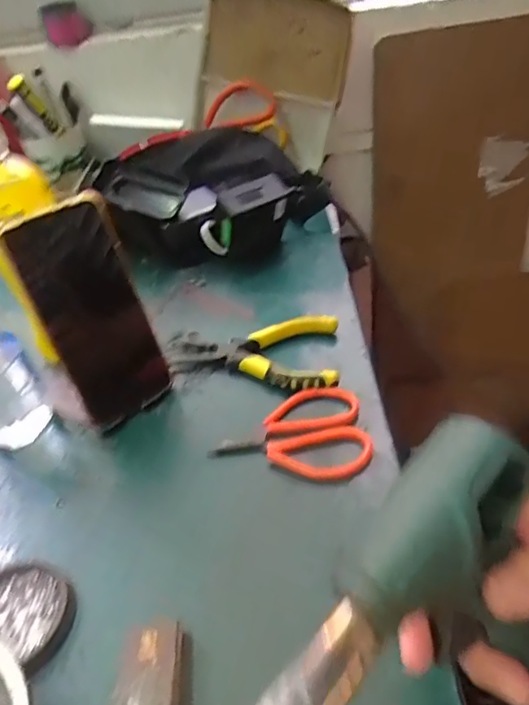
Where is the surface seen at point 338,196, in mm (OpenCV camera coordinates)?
(113, -239, 810)

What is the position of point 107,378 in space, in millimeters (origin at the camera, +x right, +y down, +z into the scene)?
(-182, 31, 611)

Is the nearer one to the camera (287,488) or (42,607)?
(42,607)

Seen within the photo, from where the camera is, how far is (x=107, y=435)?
41.5cm

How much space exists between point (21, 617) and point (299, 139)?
62.6 centimetres

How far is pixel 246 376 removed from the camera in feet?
1.496

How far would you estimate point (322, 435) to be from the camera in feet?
1.278

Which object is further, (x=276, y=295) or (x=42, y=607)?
(x=276, y=295)

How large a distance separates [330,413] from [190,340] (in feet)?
0.528

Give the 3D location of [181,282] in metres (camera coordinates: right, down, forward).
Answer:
(-0.088, -0.074, 0.564)

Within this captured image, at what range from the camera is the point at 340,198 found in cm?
81.1

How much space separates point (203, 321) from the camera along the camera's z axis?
0.545 metres

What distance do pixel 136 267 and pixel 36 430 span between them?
225 mm

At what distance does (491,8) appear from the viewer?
0.550m

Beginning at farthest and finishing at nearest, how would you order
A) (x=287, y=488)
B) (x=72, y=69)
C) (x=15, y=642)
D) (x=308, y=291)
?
(x=72, y=69) → (x=308, y=291) → (x=287, y=488) → (x=15, y=642)

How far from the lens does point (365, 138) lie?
716mm

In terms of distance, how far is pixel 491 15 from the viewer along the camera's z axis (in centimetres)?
56.8

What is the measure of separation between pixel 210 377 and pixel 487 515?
0.291 meters

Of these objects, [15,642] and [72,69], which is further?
[72,69]

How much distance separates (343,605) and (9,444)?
335mm

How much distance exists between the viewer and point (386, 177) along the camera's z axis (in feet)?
2.630

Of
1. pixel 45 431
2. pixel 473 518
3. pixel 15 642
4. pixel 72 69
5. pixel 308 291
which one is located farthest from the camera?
pixel 72 69

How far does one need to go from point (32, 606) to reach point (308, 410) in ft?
0.735
